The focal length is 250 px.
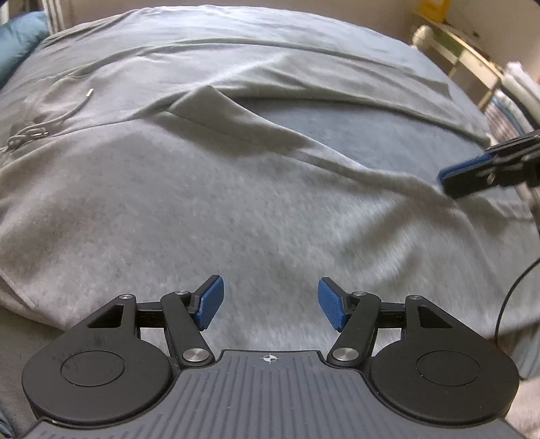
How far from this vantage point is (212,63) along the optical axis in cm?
31.9

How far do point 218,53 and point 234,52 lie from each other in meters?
0.028

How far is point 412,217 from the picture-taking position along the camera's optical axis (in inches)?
9.72

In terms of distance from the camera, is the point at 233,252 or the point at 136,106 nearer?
the point at 233,252

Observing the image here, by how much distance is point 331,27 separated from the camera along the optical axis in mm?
583

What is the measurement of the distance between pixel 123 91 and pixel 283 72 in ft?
0.719

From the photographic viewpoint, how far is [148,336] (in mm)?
136

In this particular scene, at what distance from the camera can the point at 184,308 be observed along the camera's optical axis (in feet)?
0.292

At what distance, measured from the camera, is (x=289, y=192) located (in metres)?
0.226

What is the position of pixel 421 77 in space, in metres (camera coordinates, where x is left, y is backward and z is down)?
(-0.398, -0.505, -0.385)

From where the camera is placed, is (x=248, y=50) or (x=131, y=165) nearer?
(x=131, y=165)

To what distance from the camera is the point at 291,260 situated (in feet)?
0.649

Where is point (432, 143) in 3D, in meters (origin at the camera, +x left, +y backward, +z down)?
(-0.266, -0.344, -0.131)

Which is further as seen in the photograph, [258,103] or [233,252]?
[258,103]

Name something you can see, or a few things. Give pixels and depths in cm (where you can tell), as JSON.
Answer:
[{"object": "sleeve", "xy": [304, 68], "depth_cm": 36.9}, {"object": "light grey hooded sweatshirt", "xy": [236, 209], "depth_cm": 20.6}, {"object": "black cable", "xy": [513, 287]}, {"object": "wooden shelf", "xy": [466, 57]}]

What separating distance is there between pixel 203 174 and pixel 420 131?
355 mm

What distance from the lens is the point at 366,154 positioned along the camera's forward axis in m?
0.286

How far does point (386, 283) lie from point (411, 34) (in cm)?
185.2
